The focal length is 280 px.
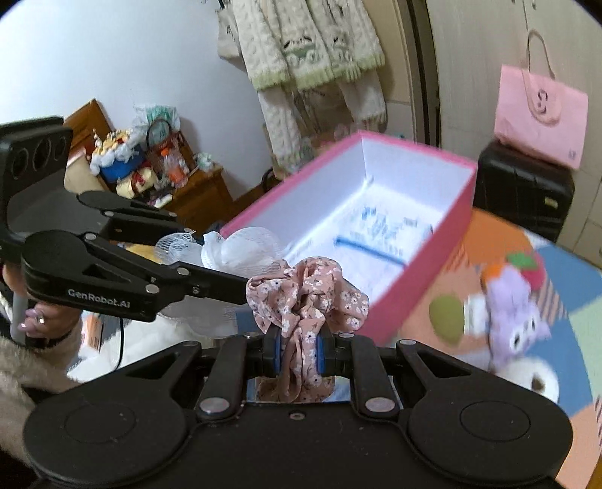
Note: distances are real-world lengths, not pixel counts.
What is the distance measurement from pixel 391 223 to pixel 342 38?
2.941ft

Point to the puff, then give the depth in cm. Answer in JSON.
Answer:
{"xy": [241, 255], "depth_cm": 17.2}

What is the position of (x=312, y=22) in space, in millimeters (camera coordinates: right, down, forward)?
(55, -832, 710)

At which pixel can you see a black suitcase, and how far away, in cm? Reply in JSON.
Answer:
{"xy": [523, 192], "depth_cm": 63.5}

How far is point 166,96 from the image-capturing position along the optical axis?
3.627ft

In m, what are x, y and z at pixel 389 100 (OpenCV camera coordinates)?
(0.431, -0.751, 1.102)

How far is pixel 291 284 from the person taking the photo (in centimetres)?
13.6

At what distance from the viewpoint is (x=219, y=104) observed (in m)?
1.30

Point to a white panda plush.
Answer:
(534, 375)

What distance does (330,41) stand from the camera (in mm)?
789

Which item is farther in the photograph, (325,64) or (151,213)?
(325,64)

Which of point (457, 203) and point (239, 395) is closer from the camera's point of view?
point (239, 395)

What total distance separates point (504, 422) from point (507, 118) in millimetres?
950

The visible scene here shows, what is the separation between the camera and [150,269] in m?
0.14

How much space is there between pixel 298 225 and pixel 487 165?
27.85 inches

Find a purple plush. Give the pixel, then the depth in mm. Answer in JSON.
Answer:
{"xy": [515, 312], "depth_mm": 216}

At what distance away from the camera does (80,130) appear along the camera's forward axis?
87.2cm

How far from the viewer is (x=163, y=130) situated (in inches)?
43.25

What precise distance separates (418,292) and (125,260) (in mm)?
293

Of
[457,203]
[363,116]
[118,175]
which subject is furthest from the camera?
[363,116]

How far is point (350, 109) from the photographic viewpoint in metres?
1.14

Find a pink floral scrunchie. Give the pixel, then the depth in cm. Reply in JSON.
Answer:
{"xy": [306, 293], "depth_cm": 13.7}

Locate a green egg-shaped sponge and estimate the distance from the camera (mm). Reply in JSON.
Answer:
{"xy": [447, 315], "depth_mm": 271}
